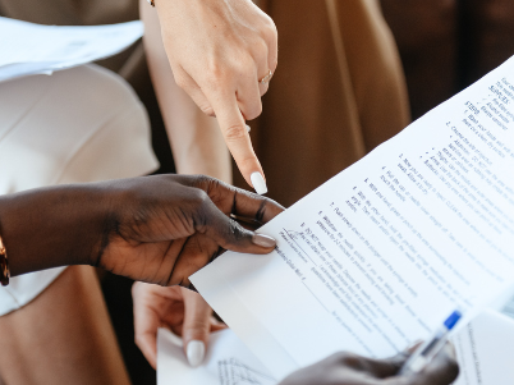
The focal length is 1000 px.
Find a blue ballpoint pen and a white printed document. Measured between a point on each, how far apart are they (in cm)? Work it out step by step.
Blue ballpoint pen: at (430, 345), depth ≈ 50.5 cm
White printed document: at (448, 206), depth ≈ 56.8 cm
Gap across the image ≈ 7.4 cm
Depth gap = 56.8 − 50.5 = 6.3 cm
Total distance = √(gap across the image² + depth gap²) = √(7.4² + 6.3²) = 9.7 cm
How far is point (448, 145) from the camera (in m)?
0.592
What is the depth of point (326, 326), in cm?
55.5
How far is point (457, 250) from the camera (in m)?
0.550
